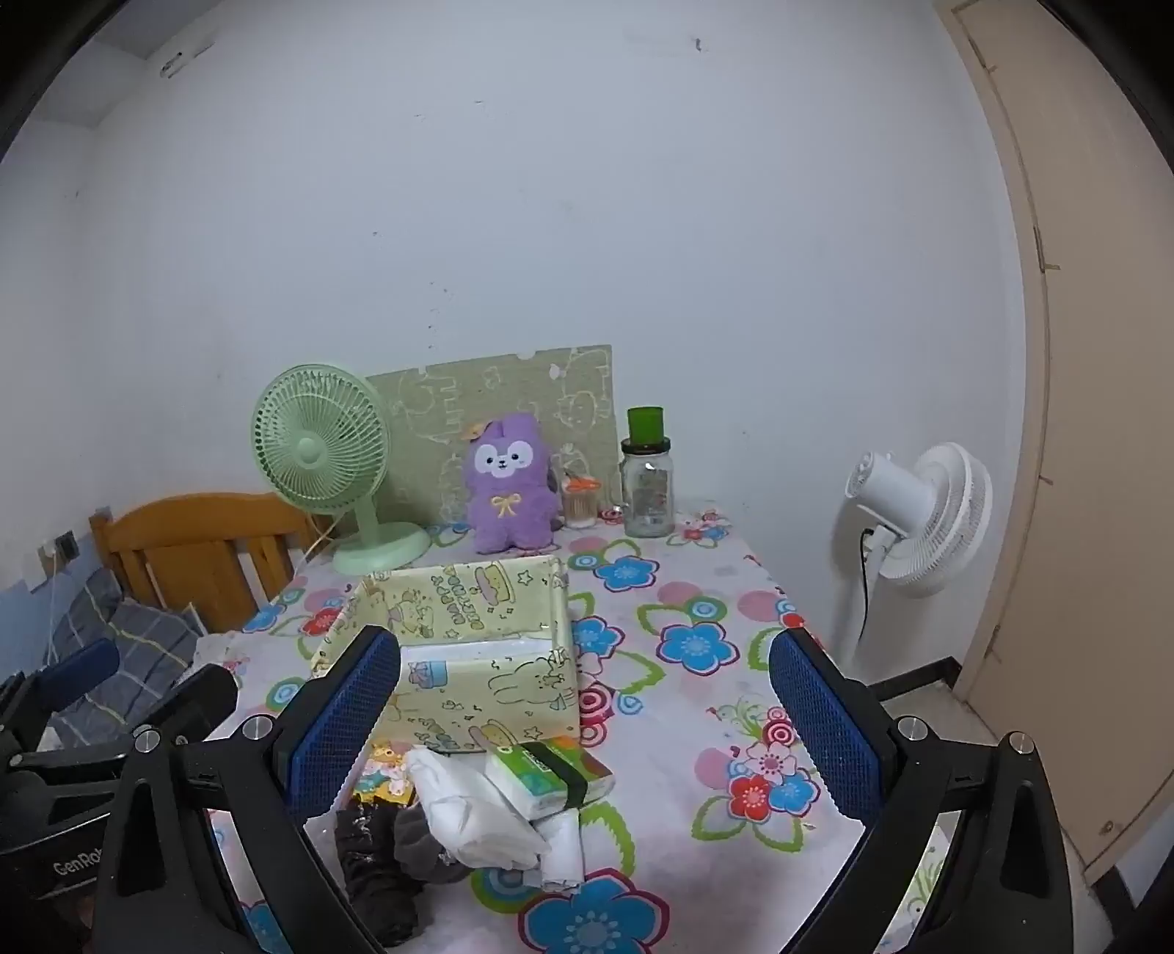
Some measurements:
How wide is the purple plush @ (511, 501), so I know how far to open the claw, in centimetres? Looks like 12 cm.
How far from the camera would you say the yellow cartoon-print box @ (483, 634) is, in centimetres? I'd say 43 cm.
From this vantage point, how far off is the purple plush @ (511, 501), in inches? Roughly 26 in.
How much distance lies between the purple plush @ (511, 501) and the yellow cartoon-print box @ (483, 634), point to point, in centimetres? About 26 cm apart.
